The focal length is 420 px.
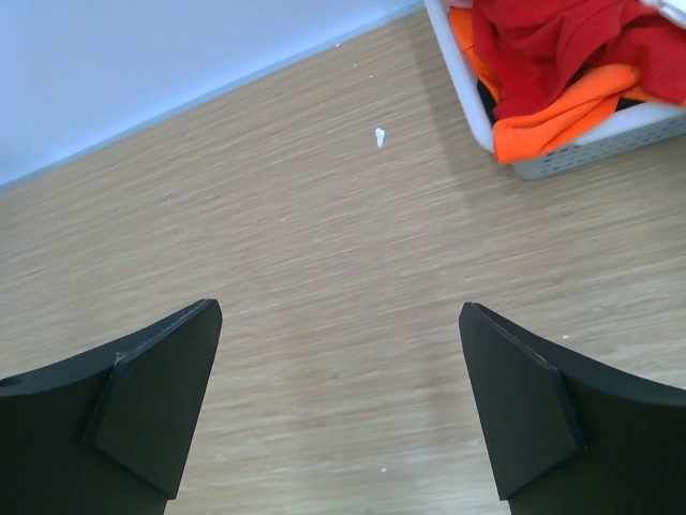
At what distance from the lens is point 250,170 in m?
0.551

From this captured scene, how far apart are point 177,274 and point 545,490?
507mm

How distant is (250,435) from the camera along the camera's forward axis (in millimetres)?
407

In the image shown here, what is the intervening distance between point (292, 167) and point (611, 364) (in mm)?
391

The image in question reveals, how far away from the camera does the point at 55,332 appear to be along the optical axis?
57.0cm

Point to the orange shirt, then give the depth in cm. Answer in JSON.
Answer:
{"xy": [557, 113], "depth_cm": 28.6}

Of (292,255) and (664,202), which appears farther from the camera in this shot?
(292,255)

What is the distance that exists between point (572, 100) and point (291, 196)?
0.315m

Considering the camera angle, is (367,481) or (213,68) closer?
(367,481)

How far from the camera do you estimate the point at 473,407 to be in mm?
344

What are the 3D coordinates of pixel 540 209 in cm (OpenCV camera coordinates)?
(18.2, -4.4, 38.7)

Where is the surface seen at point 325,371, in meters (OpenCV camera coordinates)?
(-0.019, 0.110, 0.404)

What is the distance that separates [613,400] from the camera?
6.4 centimetres

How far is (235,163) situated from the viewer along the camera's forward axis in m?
0.567

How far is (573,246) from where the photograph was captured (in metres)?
0.363

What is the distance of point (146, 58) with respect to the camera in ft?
1.999

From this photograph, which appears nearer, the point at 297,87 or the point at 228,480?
the point at 228,480

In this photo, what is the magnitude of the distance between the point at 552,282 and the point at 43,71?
73.5 centimetres

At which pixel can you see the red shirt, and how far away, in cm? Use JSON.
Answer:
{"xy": [557, 43], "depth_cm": 27.9}
